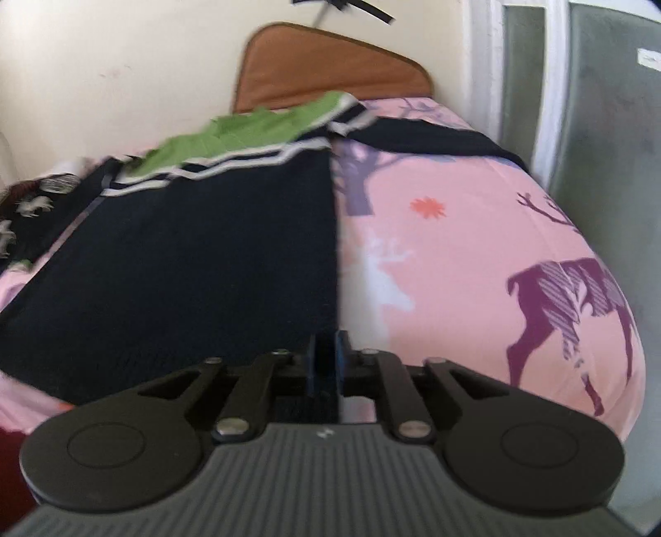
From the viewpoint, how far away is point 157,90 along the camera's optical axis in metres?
0.466

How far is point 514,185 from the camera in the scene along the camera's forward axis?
205mm

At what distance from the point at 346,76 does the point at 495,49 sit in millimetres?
277

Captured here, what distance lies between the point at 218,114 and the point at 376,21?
339 millimetres

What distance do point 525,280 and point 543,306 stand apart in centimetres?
1.9

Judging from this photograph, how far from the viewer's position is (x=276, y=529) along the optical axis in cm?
3.1

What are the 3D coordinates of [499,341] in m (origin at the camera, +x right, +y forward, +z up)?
(0.079, 0.118, -0.033)

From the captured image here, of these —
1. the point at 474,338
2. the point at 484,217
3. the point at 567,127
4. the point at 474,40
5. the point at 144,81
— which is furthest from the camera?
the point at 144,81

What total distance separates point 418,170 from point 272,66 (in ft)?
1.230

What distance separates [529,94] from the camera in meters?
0.351

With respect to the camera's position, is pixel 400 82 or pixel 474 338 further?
pixel 400 82

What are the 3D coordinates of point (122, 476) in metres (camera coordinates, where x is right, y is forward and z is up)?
(-0.035, 0.036, -0.037)

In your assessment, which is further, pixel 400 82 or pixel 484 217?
pixel 400 82

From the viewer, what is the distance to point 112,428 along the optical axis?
0.160 feet

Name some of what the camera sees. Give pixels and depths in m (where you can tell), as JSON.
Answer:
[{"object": "sweater", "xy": [186, 256]}, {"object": "brown headboard", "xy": [331, 70], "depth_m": 0.451}]

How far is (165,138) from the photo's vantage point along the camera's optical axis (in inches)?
21.11

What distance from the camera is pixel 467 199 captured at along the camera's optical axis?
197 mm

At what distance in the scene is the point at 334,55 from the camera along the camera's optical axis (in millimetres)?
435
